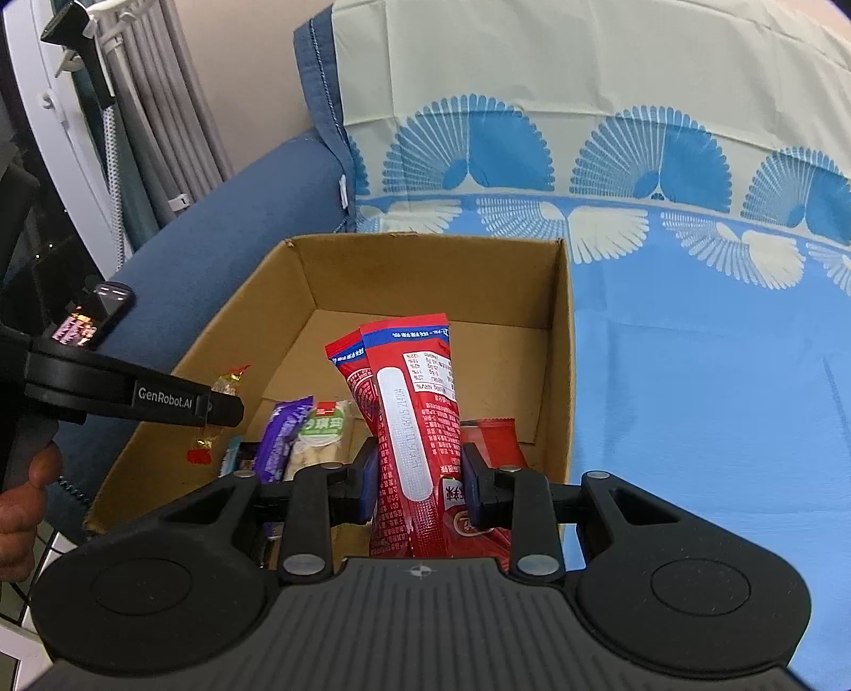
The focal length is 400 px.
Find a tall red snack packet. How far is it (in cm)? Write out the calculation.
Position in the image: (413, 420)
Edge pixels: (379, 442), (459, 433)
Size in pixels = √((459 - 379)² + (442 - 433)²) = 81 px
Real size ≈ 2.8 cm
Distance from the camera = focal length × real size / size in pixels = 400 × 2.8 / 81 = 13.8 cm
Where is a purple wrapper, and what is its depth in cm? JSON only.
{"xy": [282, 441], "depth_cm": 29.0}
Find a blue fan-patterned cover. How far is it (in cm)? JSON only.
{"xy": [718, 372], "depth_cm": 33.4}
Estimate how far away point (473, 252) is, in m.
0.346
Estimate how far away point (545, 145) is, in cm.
52.0
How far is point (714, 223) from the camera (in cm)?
48.5
